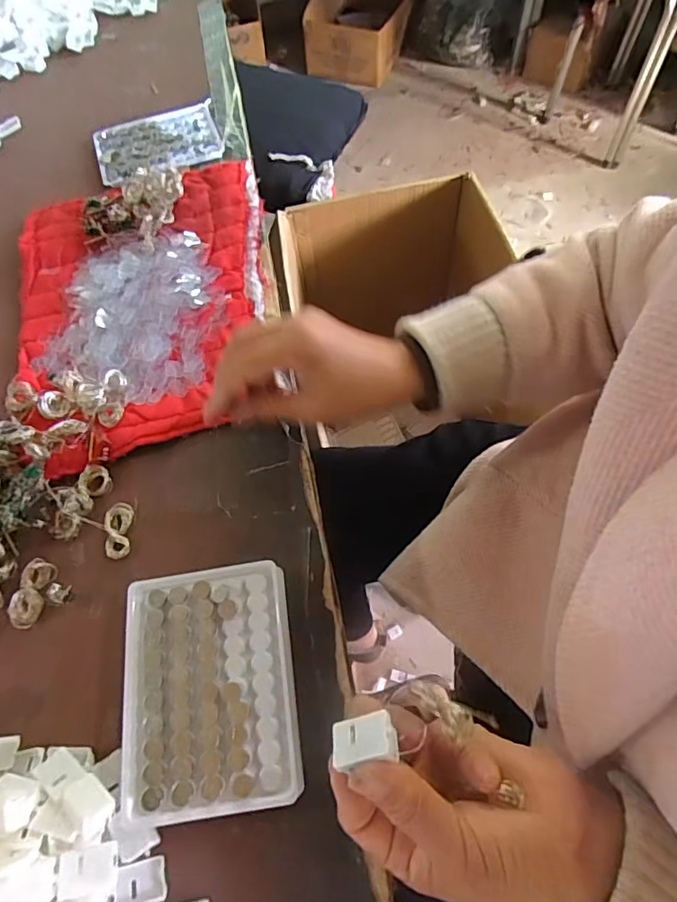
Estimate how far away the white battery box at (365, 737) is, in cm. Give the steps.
Opposite edges: (332, 749), (397, 735)
Real size ≈ 2.9 cm
Size in pixels = sqrt((397 - 332)^2 + (749 - 735)^2) = 66 px
Focal length ≈ 520 px
Depth = focal length * real size / size in pixels = 520 * 2.9 / 66 = 22.8 cm
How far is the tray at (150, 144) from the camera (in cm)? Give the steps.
Opposite edges: (97, 163), (217, 129)
Real size ≈ 13.5 cm
Size in pixels = sqrt((217 - 97)^2 + (163 - 129)^2) = 125 px
Depth = focal length * real size / size in pixels = 520 * 13.5 / 125 = 56.2 cm
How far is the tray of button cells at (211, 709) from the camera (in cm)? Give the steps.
Opposite edges: (211, 569), (211, 819)
Real size ≈ 15.0 cm
Size in pixels = 819 - 569 = 250 px
Depth = focal length * real size / size in pixels = 520 * 15.0 / 250 = 31.2 cm
